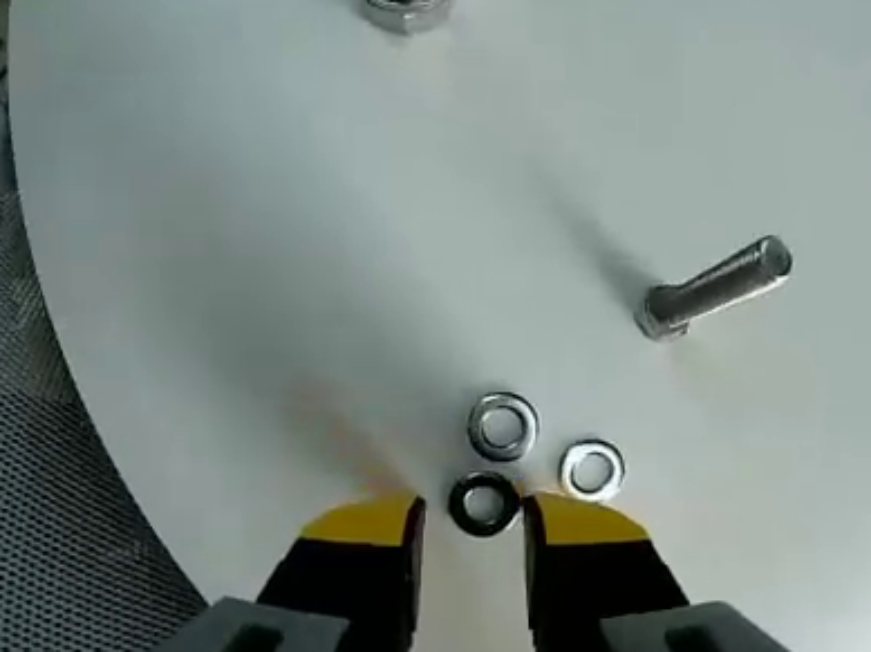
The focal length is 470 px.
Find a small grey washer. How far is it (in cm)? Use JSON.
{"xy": [498, 402], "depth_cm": 12.9}
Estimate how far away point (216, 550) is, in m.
0.120
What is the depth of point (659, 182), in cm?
14.3
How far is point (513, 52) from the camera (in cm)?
15.5
